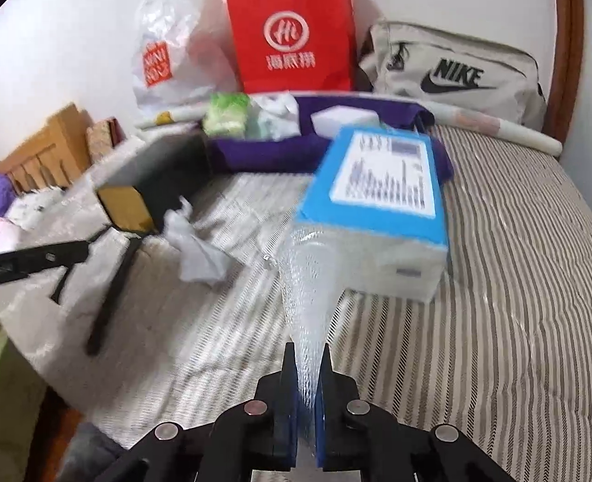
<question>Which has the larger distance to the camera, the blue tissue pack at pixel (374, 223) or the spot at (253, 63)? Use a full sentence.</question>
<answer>Between the blue tissue pack at pixel (374, 223) and the spot at (253, 63), the object deeper in the scene is the spot at (253, 63).</answer>
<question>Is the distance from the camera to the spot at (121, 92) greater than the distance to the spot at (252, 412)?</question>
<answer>Yes.</answer>
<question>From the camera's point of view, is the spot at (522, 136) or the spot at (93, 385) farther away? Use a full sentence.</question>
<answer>In this photo, of the spot at (93, 385) and the spot at (522, 136), the more distant one is the spot at (522, 136).</answer>
